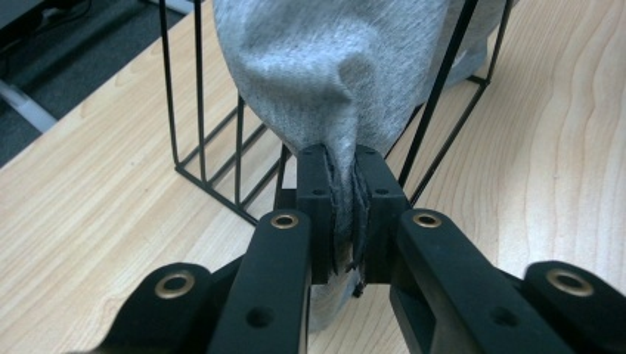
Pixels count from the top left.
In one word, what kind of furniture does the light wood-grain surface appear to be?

Table

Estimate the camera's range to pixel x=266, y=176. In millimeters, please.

229 mm.

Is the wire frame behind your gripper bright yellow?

No, the wire frame is black.

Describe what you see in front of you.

My two black gripper fingers are pinching a piece of grey fabric that hangs over a light wood-grain surface. Behind it is a frame of thin black bars standing on the same surface. A dark floor shows in the upper left corner.

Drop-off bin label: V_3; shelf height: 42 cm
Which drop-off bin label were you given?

Bin label V_3

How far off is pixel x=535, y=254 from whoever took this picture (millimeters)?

185 mm.

